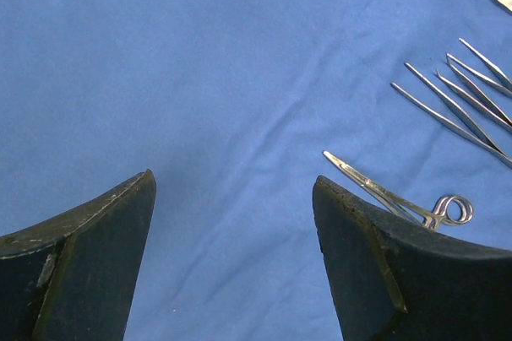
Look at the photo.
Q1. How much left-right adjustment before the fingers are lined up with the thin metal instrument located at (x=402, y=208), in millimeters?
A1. 141 right

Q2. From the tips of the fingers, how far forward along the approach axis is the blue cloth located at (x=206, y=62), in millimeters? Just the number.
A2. 123

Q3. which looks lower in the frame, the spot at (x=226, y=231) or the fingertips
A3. the spot at (x=226, y=231)

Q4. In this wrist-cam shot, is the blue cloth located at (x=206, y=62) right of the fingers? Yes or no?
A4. no

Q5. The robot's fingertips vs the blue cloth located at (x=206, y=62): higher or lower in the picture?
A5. lower

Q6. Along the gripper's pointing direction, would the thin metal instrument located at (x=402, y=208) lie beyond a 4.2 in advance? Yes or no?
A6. no

